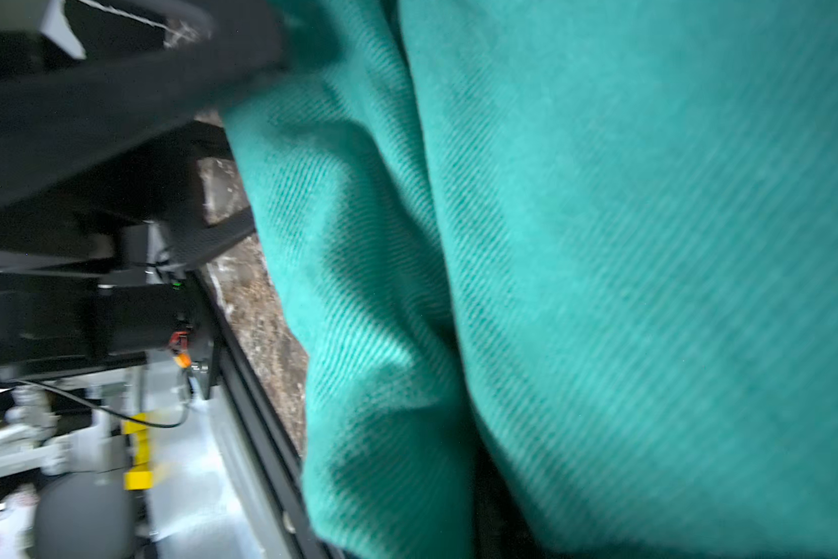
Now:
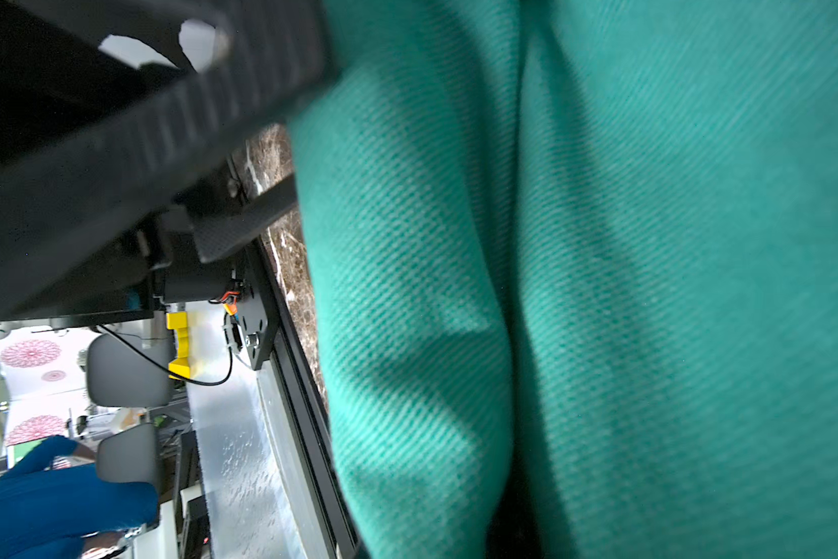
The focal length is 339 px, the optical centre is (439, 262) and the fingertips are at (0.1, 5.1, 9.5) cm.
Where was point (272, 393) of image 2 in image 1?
[223, 414]
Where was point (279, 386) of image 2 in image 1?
[230, 406]
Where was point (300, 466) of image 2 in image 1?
[255, 478]
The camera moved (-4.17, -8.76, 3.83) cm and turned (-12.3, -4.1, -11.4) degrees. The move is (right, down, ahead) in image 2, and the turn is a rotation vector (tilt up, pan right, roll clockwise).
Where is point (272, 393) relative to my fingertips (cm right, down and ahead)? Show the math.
In image 1: (223, 414)
Lens distortion: small
With the camera's turn undone = (223, 414) rotated by (12.3, 4.1, 11.4) degrees = (250, 291)
Disparity in y = 291 - 393 = -102 px
Pixels from centre = 291 - 262 = 29 px
Depth = (focal length × move down - pixels from centre × move ahead) / disparity = (339 × (-8.76) - 29 × 3.83) / (-102) = (-2969.64 - 111.07) / (-102) = -3080.71 / (-102) = 30.2 cm
Right of the camera ≈ -14.8 cm
Down from the camera ≈ 10.9 cm
From the fingertips = (right, down, depth) - fingertips = (-14.8, 10.9, 30.2) - (0.1, 5.1, 9.5) = (-14.9, 5.8, 20.7) cm
Between the fingers? no
